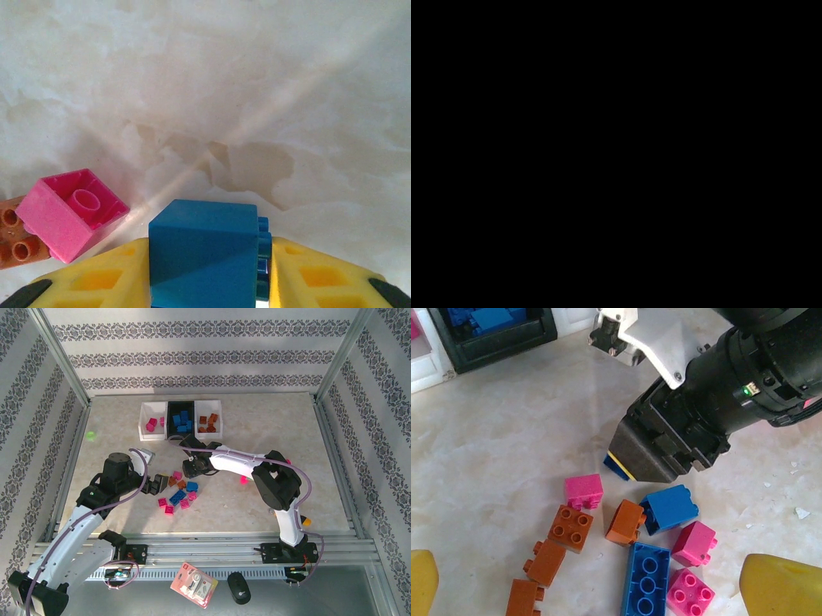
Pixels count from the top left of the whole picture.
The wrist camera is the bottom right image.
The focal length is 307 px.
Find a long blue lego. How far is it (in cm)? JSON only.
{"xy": [646, 584], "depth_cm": 25.3}
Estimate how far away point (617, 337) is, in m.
0.209
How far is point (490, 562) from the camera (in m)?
0.263
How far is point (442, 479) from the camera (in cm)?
29.2
